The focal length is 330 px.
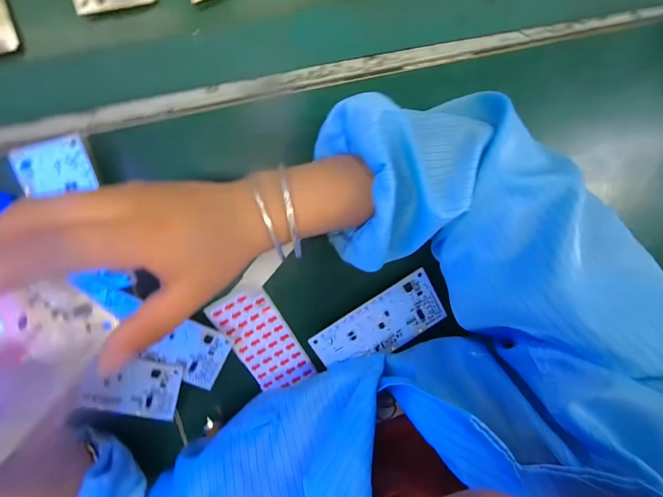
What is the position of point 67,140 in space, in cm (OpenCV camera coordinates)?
(-18.8, -7.7, 23.5)

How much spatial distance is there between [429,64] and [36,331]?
0.314 meters

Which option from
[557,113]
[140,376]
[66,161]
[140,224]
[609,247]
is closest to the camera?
[140,224]

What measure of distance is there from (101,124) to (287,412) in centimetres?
26.1

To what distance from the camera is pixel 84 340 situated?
0.150 m

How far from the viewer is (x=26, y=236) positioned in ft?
0.448

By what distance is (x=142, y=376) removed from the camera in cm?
26.9

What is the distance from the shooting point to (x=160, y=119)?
0.857 ft

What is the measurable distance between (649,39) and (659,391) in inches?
12.31

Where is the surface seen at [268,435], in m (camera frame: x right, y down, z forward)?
(-0.045, 0.134, 0.236)

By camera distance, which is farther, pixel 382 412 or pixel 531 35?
pixel 531 35

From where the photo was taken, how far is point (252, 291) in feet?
0.937

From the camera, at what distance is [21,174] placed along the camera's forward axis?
241 millimetres

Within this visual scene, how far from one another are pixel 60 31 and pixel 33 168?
0.111m

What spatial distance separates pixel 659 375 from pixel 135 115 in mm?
364

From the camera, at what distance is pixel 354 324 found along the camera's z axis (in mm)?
279

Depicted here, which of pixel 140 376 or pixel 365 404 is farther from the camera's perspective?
pixel 140 376

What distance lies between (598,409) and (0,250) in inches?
10.98

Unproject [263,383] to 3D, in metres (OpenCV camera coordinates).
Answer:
(-0.062, 0.123, 0.300)

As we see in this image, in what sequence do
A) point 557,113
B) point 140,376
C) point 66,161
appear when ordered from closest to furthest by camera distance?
point 66,161
point 140,376
point 557,113

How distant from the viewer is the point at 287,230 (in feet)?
0.637

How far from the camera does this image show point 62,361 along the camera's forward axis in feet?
0.488

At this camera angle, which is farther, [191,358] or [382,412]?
[191,358]
